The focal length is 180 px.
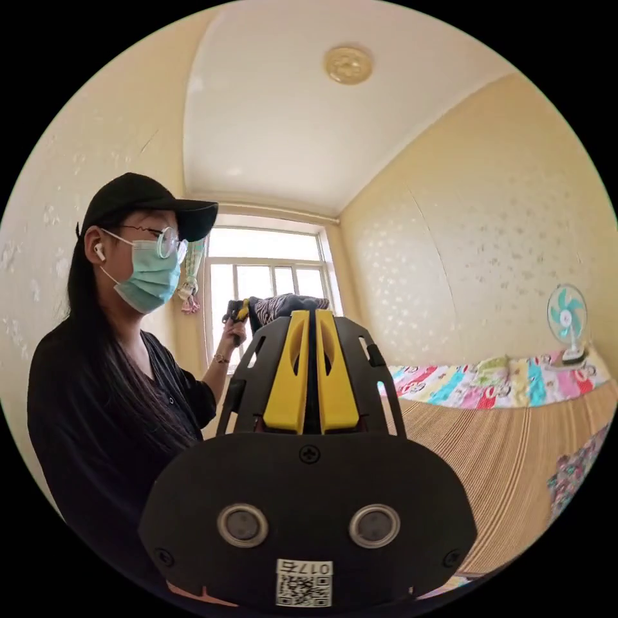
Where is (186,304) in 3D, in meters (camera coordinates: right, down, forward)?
(-1.750, -0.187, 2.237)

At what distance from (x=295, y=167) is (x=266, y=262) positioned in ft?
5.032

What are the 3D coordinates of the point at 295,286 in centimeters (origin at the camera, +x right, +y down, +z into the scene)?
(-23.1, -50.1, 289.0)

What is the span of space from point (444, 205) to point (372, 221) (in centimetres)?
111.7

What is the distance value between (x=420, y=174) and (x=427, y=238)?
34.47 inches

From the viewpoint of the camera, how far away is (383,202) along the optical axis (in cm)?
218.1

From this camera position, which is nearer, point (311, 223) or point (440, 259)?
point (440, 259)

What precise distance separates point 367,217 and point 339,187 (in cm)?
68.7

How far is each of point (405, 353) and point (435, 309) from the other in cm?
71.3

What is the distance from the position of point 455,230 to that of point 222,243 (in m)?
3.179

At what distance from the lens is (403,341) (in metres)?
2.212

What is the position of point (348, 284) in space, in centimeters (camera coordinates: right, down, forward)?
(64.7, -54.7, 293.3)

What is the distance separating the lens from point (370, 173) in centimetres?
216.0

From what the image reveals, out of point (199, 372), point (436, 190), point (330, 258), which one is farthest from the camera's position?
point (330, 258)

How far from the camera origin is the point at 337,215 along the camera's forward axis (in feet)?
10.089

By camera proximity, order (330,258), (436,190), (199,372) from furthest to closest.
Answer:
(330,258) → (199,372) → (436,190)

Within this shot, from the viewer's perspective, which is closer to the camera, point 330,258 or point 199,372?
point 199,372

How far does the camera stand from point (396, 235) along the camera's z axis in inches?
83.41

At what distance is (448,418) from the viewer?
0.839 m

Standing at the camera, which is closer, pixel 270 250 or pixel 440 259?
pixel 440 259

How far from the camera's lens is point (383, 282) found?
7.926 feet

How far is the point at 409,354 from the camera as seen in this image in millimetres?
2132

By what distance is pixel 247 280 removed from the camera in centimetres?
265.4
